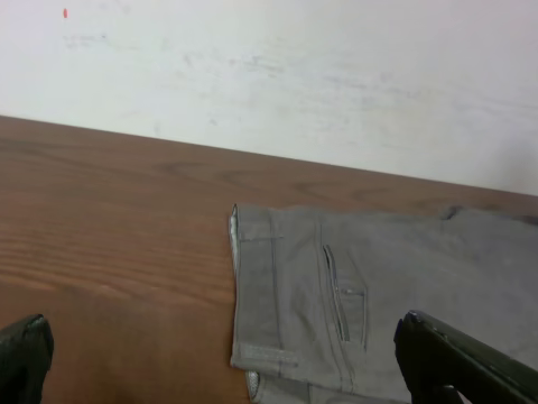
[INFO] lateral correction for the grey garment at (x=336, y=271): right 0.121 m
[INFO] TCP to the grey garment at (x=336, y=271) along tool axis: 0.252 m
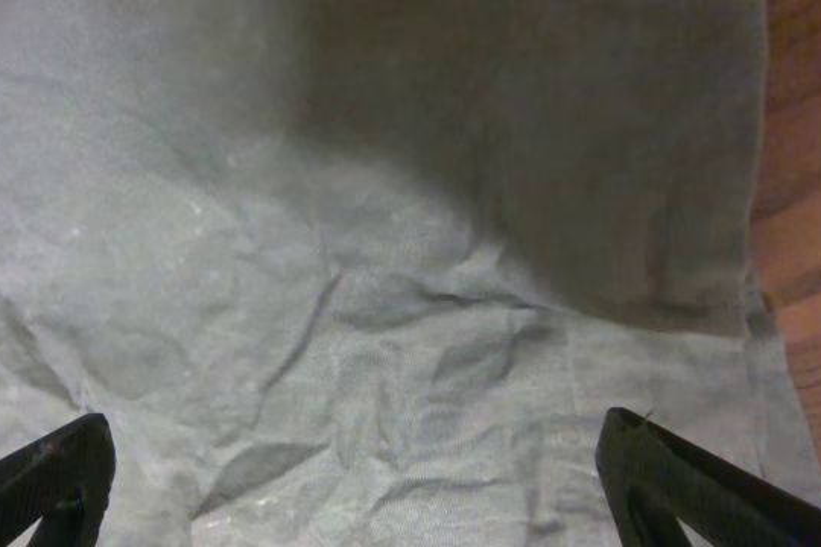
[INFO] lateral correction for the grey garment at (x=330, y=234): left 0.007 m
[INFO] TCP to the grey garment at (x=330, y=234) along tool axis: 0.084 m
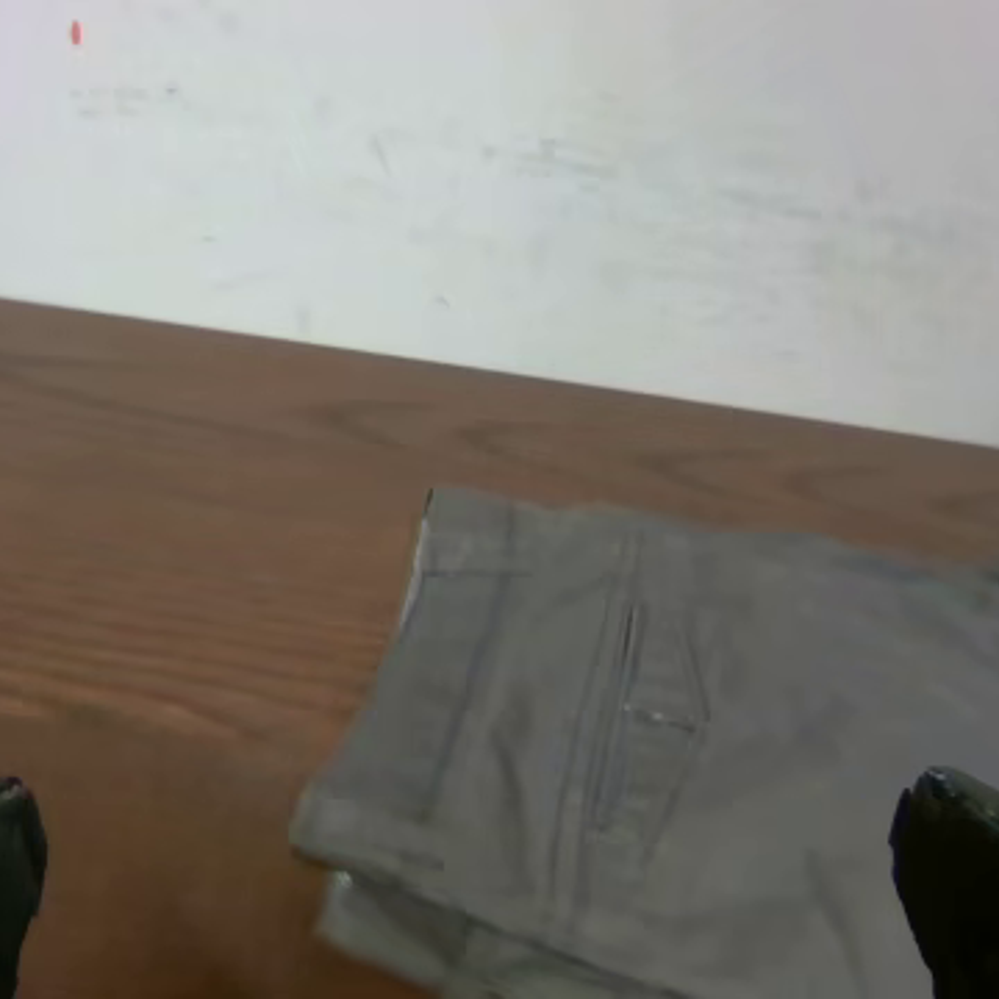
[INFO] lateral correction for the grey garment at (x=672, y=692): right 0.082 m
[INFO] TCP to the grey garment at (x=672, y=692) along tool axis: 0.226 m
